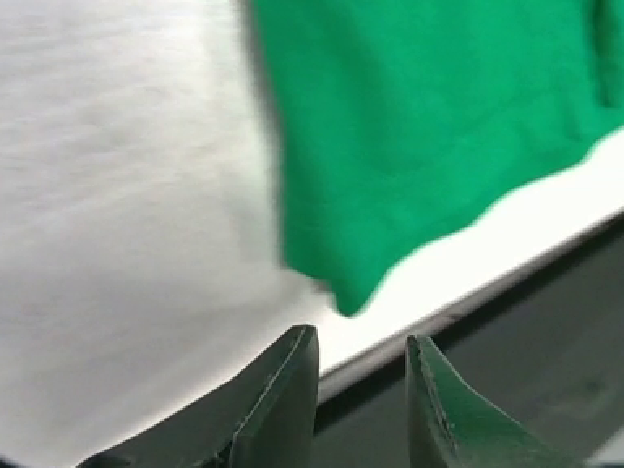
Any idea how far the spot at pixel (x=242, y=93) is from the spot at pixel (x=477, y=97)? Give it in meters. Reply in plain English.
From the spot at pixel (x=242, y=93) to the spot at pixel (x=477, y=97) it is 0.08 meters.
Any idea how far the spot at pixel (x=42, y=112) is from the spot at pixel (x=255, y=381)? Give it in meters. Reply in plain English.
From the spot at pixel (x=42, y=112) to the spot at pixel (x=255, y=381) it is 0.07 meters.
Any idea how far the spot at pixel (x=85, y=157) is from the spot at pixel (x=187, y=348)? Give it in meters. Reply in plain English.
From the spot at pixel (x=85, y=157) to the spot at pixel (x=187, y=348) it is 0.05 meters.
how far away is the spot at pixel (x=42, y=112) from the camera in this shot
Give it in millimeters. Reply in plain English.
The spot at pixel (x=42, y=112) lies at roughly 126 millimeters from the camera.
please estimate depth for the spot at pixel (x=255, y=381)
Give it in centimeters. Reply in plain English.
The spot at pixel (x=255, y=381) sits 11 centimeters from the camera.
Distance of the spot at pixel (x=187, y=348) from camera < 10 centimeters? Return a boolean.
false
